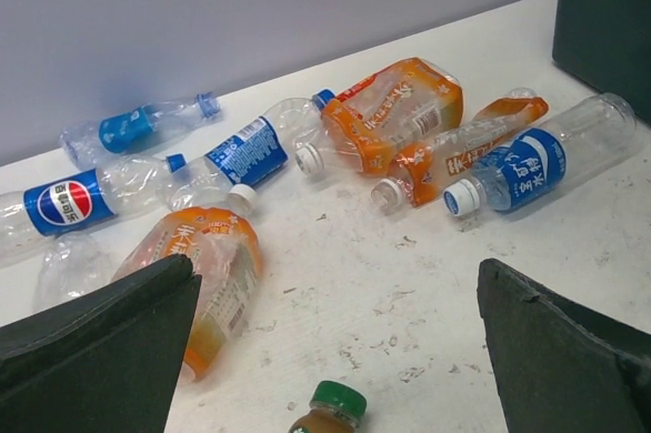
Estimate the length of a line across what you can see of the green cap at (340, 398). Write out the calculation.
Physical span ≈ 3.8 cm
Edge pixels: (317, 388), (365, 409)
Span in pixels = √((365 − 317)² + (409 − 388)²) = 52 px
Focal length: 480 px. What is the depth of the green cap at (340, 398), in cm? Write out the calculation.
Depth = focal length × physical span / span in pixels = 480 × 3.8 / 52 = 35.1 cm
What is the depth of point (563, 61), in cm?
60.4
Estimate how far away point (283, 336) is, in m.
0.430
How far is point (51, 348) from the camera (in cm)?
7.8
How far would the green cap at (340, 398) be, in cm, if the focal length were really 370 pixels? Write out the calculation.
Depth = focal length × physical span / span in pixels = 370 × 3.8 / 52 = 27.0 cm
